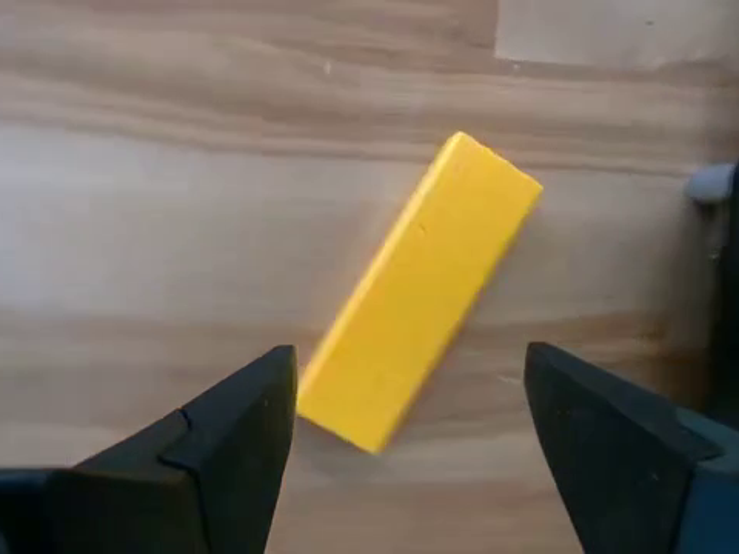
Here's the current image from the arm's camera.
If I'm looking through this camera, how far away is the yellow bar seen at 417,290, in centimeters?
The camera sees the yellow bar seen at 417,290 at a depth of 13.8 centimeters.
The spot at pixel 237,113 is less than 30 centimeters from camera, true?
yep
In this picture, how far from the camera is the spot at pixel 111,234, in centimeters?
Seen from the camera, the spot at pixel 111,234 lies at a depth of 14.9 centimeters.
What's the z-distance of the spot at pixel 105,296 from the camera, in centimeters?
The spot at pixel 105,296 has a depth from the camera of 15.1 centimeters.
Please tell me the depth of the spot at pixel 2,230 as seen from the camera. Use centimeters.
Measured from the camera, the spot at pixel 2,230 is 14.5 centimeters away.
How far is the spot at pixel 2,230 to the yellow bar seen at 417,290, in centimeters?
The 3D distance between the spot at pixel 2,230 and the yellow bar seen at 417,290 comes to 12.2 centimeters.
